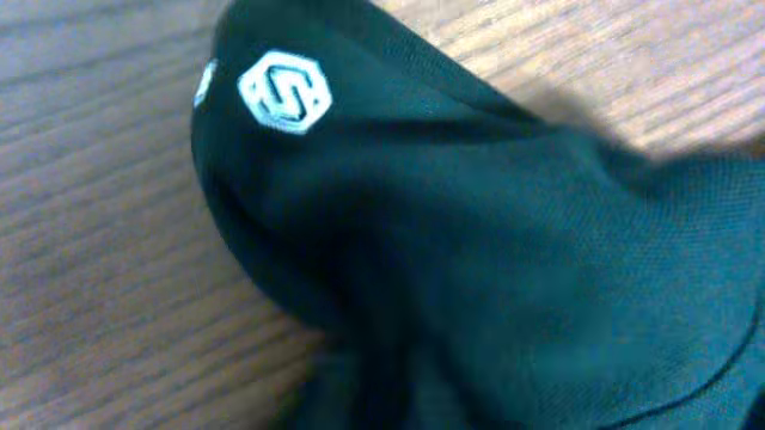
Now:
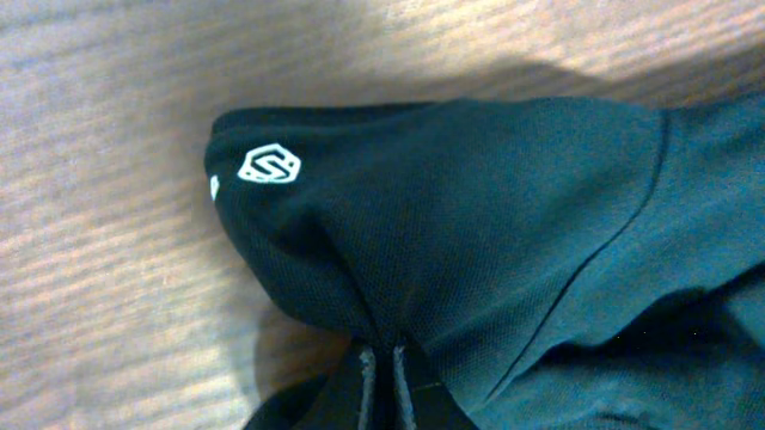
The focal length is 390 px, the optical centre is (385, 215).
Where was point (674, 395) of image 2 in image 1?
out of view
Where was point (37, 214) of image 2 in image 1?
out of view
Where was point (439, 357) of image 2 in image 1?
moved
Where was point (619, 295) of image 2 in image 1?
out of view
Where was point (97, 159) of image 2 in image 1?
out of view
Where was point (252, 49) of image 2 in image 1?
[119, 164]
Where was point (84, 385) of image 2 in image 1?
out of view
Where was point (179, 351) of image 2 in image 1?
out of view
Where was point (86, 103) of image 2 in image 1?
out of view
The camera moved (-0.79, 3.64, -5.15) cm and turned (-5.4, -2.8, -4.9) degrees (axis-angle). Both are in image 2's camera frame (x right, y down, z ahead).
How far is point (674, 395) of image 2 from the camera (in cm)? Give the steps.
Match in image 1: out of view, so can't triangulate
Estimated depth ~ 15.5 cm
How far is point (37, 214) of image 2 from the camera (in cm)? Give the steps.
Match in image 1: out of view, so can't triangulate
Estimated depth ~ 13.9 cm
